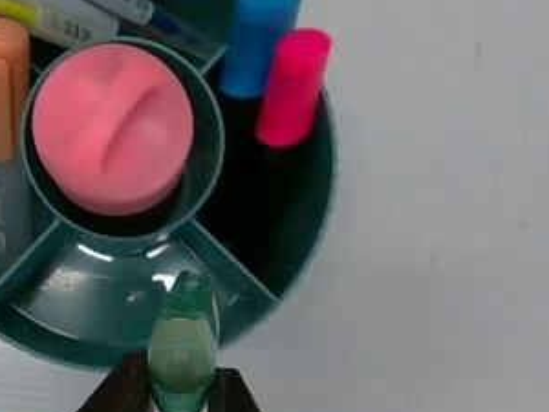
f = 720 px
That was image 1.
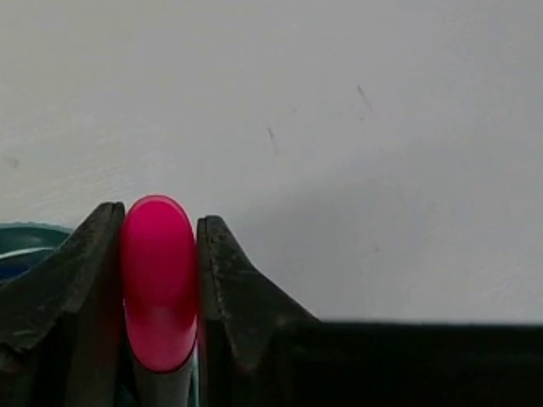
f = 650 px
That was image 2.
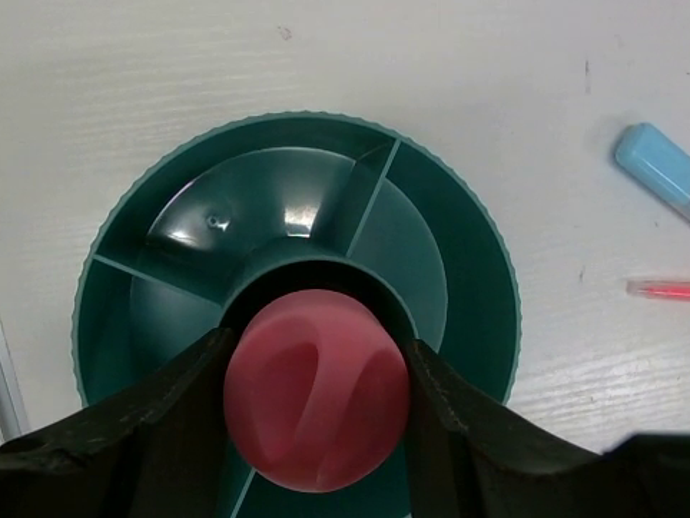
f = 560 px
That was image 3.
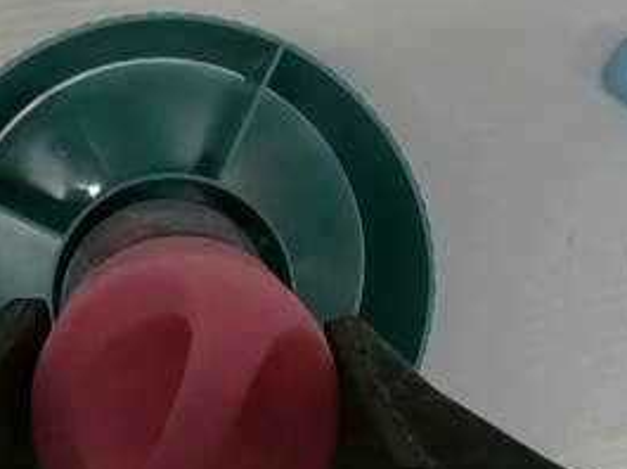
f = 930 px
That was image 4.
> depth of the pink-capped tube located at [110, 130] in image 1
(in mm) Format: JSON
{"value_mm": 179}
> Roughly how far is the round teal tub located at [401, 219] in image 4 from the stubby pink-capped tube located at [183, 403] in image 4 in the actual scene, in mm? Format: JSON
{"value_mm": 153}
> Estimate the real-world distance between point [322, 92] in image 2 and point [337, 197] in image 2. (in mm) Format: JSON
{"value_mm": 66}
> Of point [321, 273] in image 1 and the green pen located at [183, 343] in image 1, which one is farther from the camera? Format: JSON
{"value": "point [321, 273] in image 1"}
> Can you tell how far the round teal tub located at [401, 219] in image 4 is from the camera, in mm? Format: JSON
{"value_mm": 265}
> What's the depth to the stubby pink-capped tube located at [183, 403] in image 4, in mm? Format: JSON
{"value_mm": 120}
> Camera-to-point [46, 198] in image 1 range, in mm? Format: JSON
{"value_mm": 186}
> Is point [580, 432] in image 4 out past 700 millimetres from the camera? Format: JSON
{"value": false}
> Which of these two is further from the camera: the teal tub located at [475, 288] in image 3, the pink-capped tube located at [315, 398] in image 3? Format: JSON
{"value": "teal tub"}
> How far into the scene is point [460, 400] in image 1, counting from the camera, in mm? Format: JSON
{"value_mm": 357}
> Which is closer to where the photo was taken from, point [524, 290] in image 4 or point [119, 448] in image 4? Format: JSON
{"value": "point [119, 448] in image 4"}
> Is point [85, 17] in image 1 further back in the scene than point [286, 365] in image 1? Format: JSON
{"value": false}
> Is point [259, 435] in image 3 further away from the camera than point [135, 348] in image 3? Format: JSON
{"value": false}
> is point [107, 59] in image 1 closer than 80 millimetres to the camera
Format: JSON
{"value": false}
